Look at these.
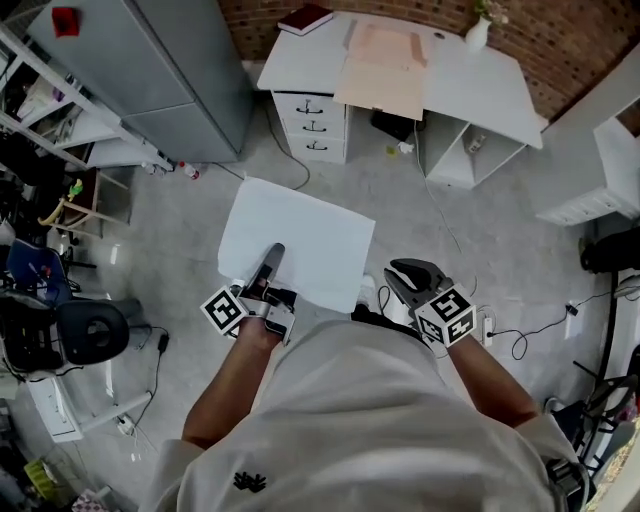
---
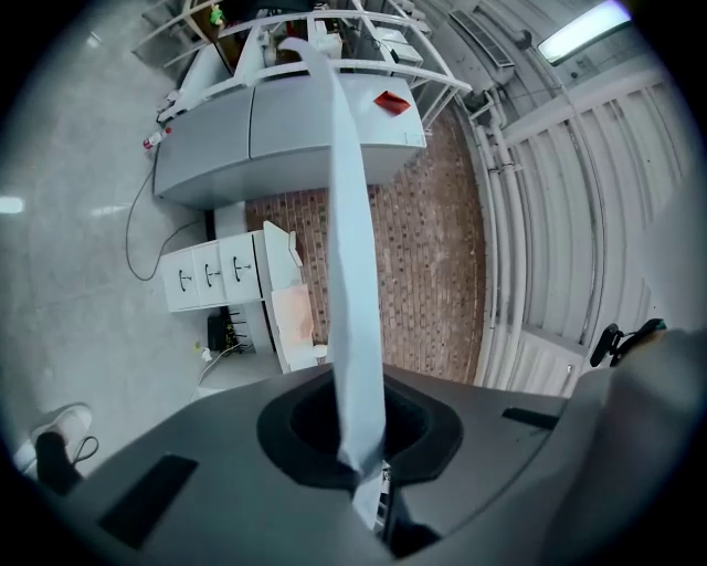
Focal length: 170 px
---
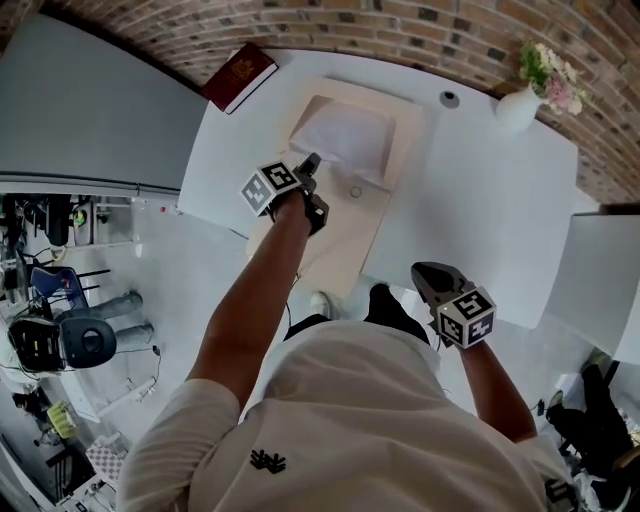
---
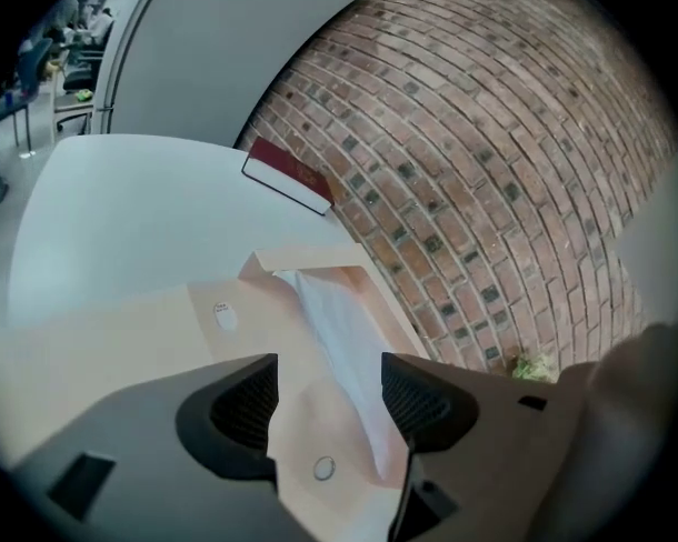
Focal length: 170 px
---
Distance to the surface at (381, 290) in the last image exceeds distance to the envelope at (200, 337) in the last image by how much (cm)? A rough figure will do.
20
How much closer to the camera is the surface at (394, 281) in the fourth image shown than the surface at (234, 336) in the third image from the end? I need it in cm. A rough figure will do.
80
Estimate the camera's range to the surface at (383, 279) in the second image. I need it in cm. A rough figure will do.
150
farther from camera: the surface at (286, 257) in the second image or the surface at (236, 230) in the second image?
surface at (236, 230) in the second image
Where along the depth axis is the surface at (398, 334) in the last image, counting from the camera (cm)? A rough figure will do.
32
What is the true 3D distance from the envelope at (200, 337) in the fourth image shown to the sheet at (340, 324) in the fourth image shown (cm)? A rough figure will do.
19
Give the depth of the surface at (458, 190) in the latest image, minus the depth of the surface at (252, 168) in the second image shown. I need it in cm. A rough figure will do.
-39
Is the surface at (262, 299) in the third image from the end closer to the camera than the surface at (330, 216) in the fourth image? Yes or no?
no
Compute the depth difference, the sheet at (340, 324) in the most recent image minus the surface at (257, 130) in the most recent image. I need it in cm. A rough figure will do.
-34
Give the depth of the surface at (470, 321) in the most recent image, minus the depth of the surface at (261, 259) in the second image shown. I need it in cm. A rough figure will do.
-33
